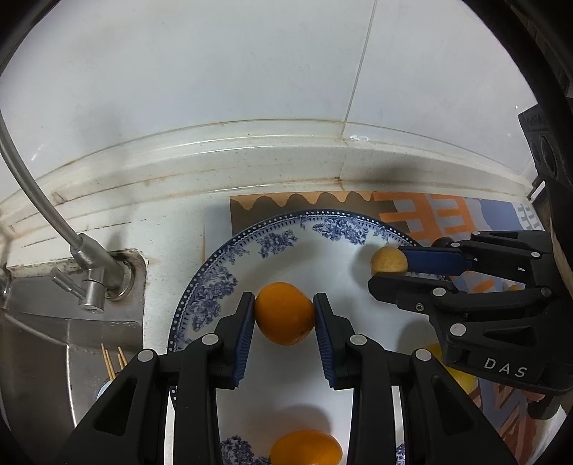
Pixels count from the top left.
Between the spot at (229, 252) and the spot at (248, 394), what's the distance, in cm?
About 9.2cm.
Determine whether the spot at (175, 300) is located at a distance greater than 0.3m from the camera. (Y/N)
N.
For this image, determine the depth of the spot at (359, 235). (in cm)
About 16.6cm.
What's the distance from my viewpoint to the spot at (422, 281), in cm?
About 9.9cm.
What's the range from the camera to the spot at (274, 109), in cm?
About 15.4cm.
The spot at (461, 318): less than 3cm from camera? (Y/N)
N.
